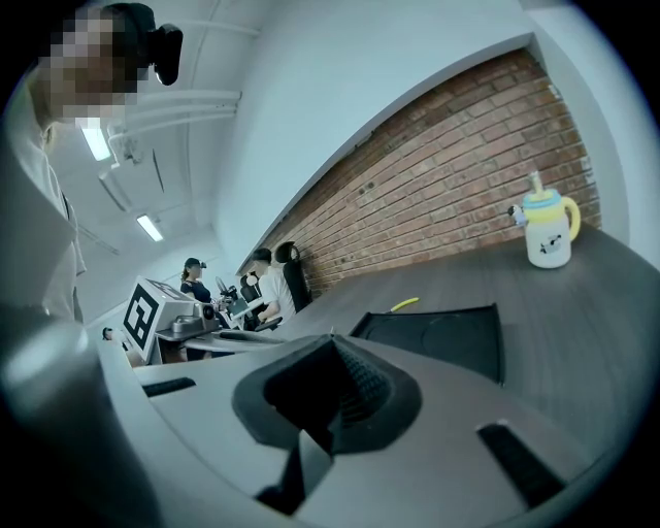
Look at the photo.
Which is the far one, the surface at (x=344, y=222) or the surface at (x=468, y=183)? the surface at (x=344, y=222)
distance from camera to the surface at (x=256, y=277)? approximately 196.2 cm
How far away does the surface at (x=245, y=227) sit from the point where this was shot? approximately 193.3 cm
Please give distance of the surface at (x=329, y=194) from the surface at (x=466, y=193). approximately 78.0 cm
